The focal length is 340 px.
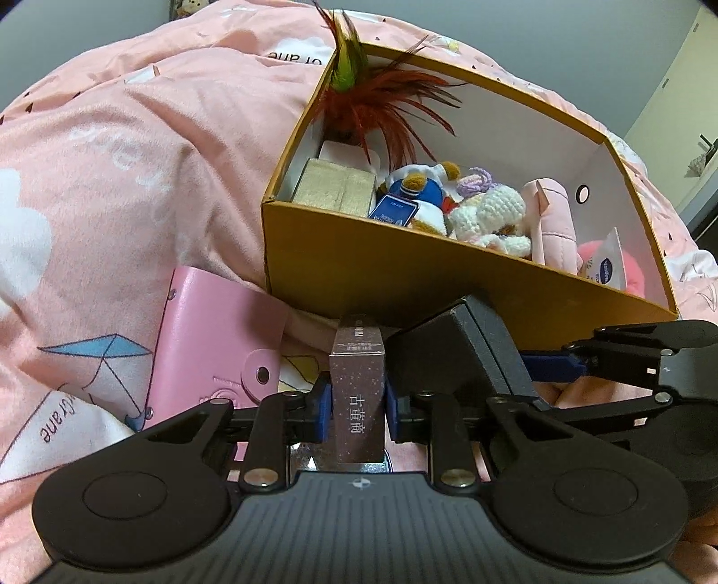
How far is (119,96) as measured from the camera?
0.13 meters

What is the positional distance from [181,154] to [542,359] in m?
0.23

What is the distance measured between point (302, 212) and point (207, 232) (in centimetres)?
7.8

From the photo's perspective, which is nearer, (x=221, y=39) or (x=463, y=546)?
(x=463, y=546)

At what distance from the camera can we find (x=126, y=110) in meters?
0.13

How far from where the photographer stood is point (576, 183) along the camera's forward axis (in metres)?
0.32

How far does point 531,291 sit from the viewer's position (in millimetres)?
173

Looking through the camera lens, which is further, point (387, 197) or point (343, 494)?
point (387, 197)

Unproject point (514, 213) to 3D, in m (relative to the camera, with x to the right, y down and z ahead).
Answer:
(0.112, -0.063, 0.221)

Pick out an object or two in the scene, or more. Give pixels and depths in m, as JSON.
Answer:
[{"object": "dark grey box", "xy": [453, 355], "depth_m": 0.161}, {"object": "orange storage box", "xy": [404, 288], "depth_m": 0.189}, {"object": "narrow mauve speckled box", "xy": [358, 382], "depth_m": 0.133}, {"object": "gold box", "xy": [334, 187], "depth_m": 0.182}, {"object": "pink wallet", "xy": [211, 342], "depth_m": 0.170}, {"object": "pink bedspread", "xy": [112, 180], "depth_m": 0.120}]

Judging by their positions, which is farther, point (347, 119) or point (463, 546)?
point (347, 119)

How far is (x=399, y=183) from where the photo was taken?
0.24m

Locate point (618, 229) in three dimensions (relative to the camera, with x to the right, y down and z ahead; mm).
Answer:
(250, -69, 249)

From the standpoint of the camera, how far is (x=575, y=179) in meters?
0.32

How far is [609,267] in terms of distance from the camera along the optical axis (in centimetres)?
18.5

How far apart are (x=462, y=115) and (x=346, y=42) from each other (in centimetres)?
13.5

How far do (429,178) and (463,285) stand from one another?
0.11 m

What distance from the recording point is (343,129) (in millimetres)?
273
